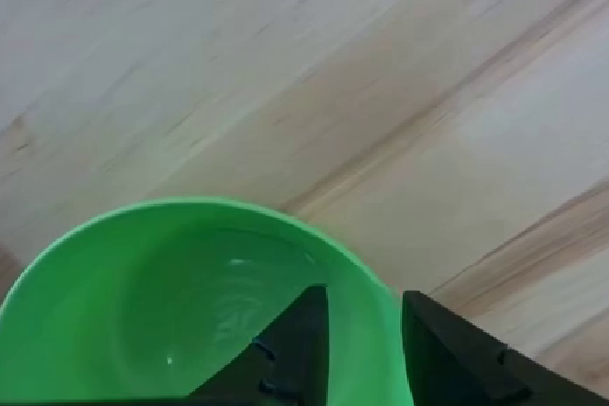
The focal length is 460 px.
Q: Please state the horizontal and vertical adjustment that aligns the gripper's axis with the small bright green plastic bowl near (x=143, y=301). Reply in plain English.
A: Shift 74 millimeters left and 22 millimeters down.
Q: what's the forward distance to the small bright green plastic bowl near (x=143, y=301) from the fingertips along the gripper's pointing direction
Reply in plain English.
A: Roughly 42 millimeters ahead of the tips.
